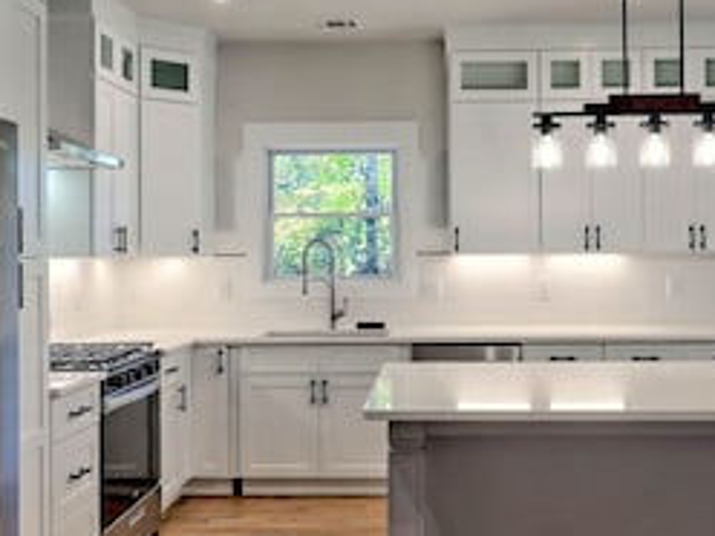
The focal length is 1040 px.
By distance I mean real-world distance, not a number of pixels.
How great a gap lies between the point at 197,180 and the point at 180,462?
1547 millimetres

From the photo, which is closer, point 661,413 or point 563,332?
point 661,413

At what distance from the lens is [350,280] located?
6.06 metres

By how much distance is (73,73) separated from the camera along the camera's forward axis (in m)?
4.82

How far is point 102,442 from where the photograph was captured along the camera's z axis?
162 inches

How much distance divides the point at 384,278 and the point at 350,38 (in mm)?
1403

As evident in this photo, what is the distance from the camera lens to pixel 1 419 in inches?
104

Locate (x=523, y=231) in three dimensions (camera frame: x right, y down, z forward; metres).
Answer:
(0.93, -0.20, 5.75)

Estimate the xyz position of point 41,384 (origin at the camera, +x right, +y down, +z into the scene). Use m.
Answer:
(-1.03, 0.38, 3.47)

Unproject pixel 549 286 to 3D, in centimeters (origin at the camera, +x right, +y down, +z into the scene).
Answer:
(112, 11, 600)

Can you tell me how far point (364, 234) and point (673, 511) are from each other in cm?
309

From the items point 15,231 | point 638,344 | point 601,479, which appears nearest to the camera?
point 15,231

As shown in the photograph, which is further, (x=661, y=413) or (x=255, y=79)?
(x=255, y=79)

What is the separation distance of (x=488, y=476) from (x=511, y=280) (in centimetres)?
279

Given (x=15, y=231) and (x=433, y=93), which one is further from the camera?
(x=433, y=93)

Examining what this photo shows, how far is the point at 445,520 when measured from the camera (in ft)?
11.0

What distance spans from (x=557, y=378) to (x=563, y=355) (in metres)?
1.81

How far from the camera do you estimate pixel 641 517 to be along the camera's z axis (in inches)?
130

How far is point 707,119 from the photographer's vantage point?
3350 mm

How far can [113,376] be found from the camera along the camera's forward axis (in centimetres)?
420

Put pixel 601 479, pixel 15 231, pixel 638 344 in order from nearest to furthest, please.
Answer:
pixel 15 231 < pixel 601 479 < pixel 638 344

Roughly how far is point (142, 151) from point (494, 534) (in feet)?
10.1

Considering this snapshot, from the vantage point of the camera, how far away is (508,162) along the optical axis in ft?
18.8
